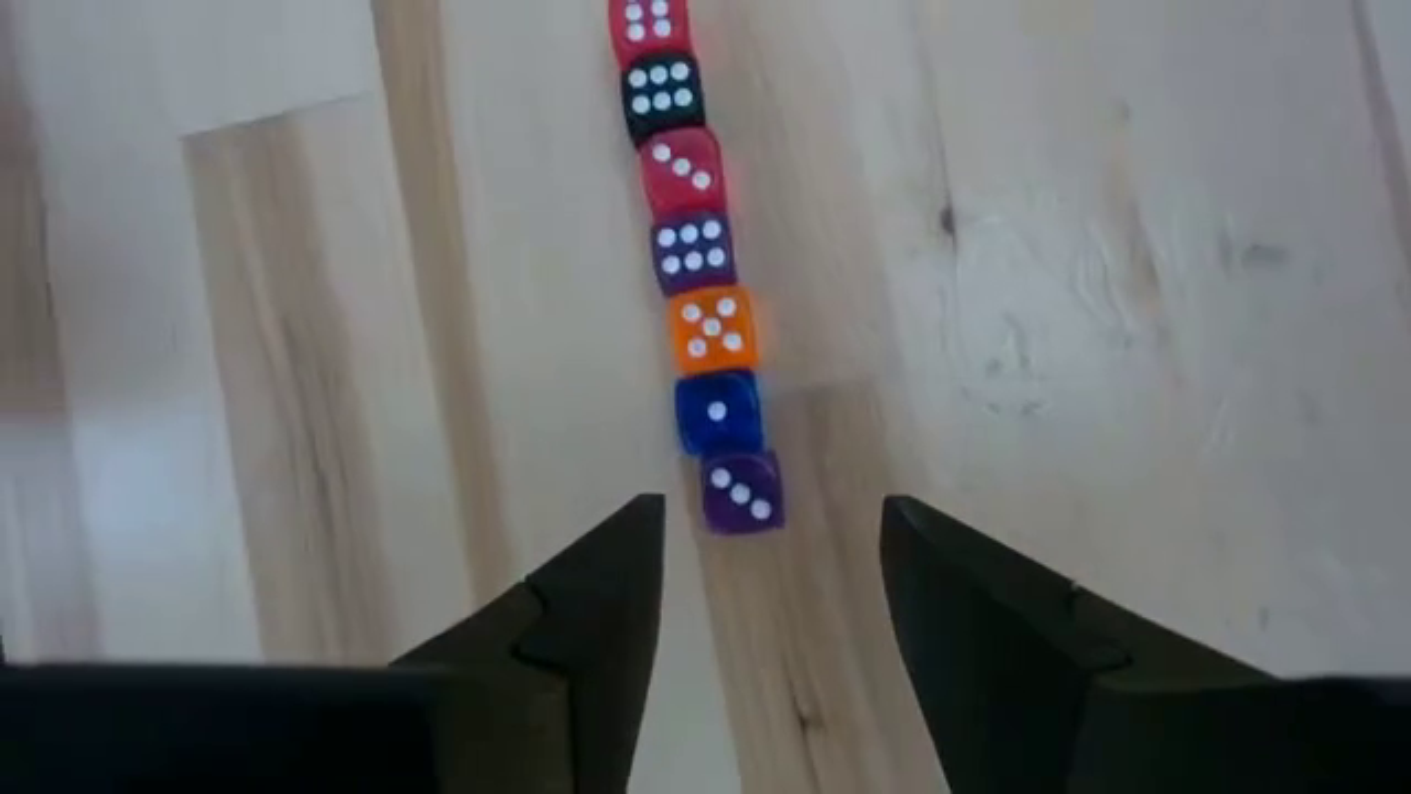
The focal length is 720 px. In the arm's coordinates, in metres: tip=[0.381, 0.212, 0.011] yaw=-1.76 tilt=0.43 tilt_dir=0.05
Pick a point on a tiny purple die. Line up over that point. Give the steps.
Tiny purple die: pixel (741, 486)
Spot straight below the gripper: (779, 514)
Gap right in the picture ≈ -0.006 m
Gap up in the picture ≈ 0.005 m
Picture right, in the arm's axes = (cos(yaw), sin(yaw)) = (cos(-1.76), sin(-1.76)) = (-0.188, -0.982)
Picture up, in the arm's axes = (-sin(yaw), cos(yaw)) = (0.982, -0.188)
Move = gap right × picture right + gap up × picture up = -0.006 × (-0.188, -0.982) + 0.005 × (0.982, -0.188) = (0.006, 0.005) m
Goal = tip + move = (0.381, 0.212) + (0.006, 0.005) = (0.387, 0.217) m
Distance to move = √(0.006² + 0.005²) = 0.008 m
Already lined up (within 0.02 m)? 0.008 < 0.02, so yes
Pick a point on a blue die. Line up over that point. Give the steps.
Blue die: pixel (717, 398)
Spot straight below the gripper: (779, 514)
Gap right in the picture ≈ -0.011 m
Gap up in the picture ≈ 0.019 m
Picture right, in the arm's axes = (cos(yaw), sin(yaw)) = (cos(-1.76), sin(-1.76)) = (-0.188, -0.982)
Picture up, in the arm's axes = (-sin(yaw), cos(yaw)) = (0.982, -0.188)
Move = gap right × picture right + gap up × picture up = -0.011 × (-0.188, -0.982) + 0.019 × (0.982, -0.188) = (0.021, 0.007) m
Goal = tip + move = (0.381, 0.212) + (0.021, 0.007) = (0.402, 0.219) m
Distance to move = √(0.021² + 0.007²) = 0.022 m
Already lined up (within 0.02 m)? 0.022 ≥ 0.02, so no
